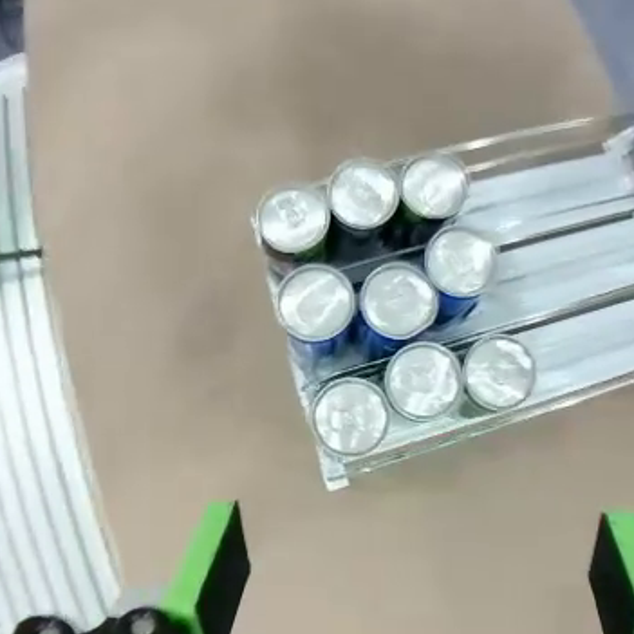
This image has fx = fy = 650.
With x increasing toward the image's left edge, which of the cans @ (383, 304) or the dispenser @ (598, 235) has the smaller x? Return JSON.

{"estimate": "the dispenser"}

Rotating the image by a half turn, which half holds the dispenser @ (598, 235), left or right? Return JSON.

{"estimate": "left"}

